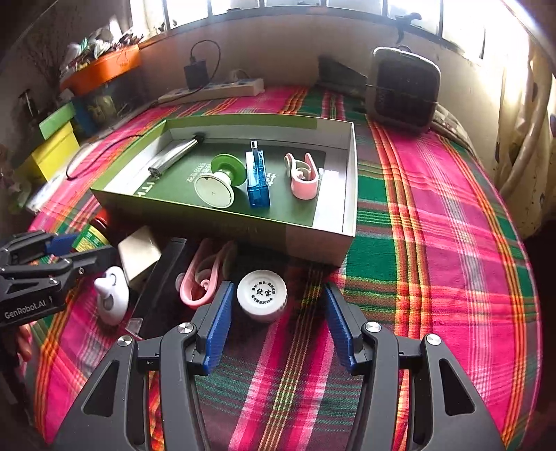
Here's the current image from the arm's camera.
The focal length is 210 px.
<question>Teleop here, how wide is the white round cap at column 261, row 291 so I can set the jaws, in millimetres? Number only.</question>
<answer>26</answer>
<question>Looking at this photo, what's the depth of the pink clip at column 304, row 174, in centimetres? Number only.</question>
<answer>17.4</answer>
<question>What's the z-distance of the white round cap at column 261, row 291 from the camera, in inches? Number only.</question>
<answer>4.4</answer>
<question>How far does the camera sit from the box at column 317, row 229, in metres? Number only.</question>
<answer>0.110</answer>
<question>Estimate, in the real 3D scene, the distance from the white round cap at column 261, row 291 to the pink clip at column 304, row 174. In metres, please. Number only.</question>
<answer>0.107</answer>
